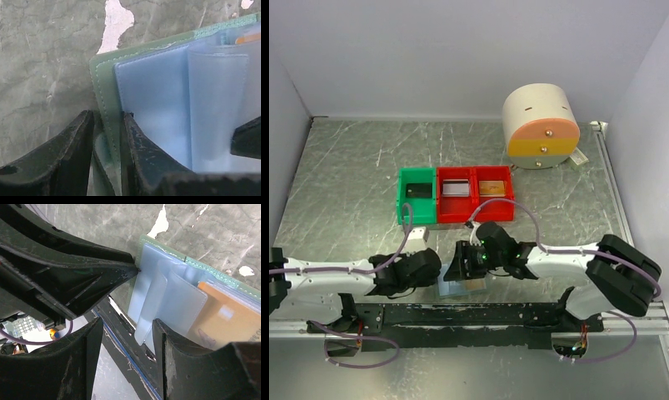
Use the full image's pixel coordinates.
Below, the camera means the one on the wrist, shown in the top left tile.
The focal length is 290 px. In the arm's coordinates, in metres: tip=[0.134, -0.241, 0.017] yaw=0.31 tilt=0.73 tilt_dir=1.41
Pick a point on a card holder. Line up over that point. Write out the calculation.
Card holder: pixel (155, 90)
Spot straight below the gripper: (114, 116)
Error right in the picture ≈ 0.022 m
Error up in the picture ≈ 0.014 m
Picture right, in the arm's axes = (cos(yaw), sin(yaw)) = (cos(0.31), sin(0.31)) = (0.952, 0.305)
Picture up, in the arm's axes = (-sin(yaw), cos(yaw)) = (-0.305, 0.952)
Move = error right × picture right + error up × picture up = 0.022 × (0.952, 0.305) + 0.014 × (-0.305, 0.952) = (0.017, 0.020) m
Target = tip + move = (0.134, -0.241) + (0.017, 0.020) = (0.151, -0.221) m
Length of the move = √(0.017² + 0.020²) = 0.026 m
Lined up before moving (within 0.02 m)? 0.026 ≥ 0.02, so no
